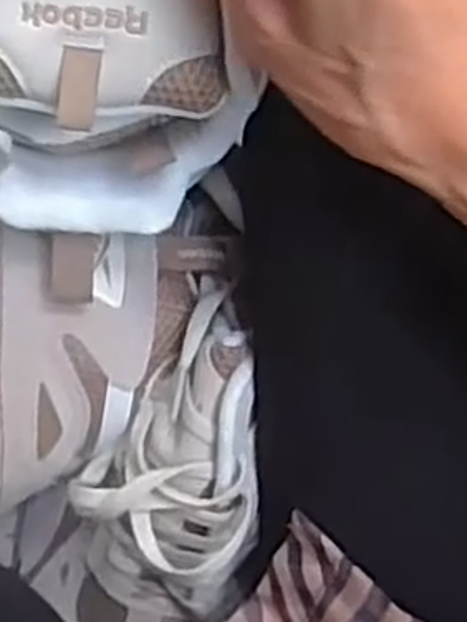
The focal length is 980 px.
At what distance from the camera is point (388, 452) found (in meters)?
0.35

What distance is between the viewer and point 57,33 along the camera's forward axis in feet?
0.95

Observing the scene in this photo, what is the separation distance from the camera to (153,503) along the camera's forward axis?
15.21 inches

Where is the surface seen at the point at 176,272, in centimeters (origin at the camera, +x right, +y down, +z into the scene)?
(-2.3, -1.6, 40.2)

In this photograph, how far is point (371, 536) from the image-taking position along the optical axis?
349mm

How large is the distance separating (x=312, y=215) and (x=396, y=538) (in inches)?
4.56

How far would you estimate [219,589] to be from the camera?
1.402 ft

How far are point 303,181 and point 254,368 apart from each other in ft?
0.25

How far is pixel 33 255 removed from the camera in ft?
1.23

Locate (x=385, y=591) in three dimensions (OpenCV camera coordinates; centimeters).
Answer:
(5.2, 9.5, 34.8)

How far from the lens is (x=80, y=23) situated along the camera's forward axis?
28.9cm

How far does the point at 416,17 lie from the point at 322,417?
16.8 centimetres

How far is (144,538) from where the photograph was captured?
15.62 inches

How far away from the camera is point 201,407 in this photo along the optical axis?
1.262ft

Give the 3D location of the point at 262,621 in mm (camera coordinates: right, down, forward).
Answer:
(11, 121, 401)
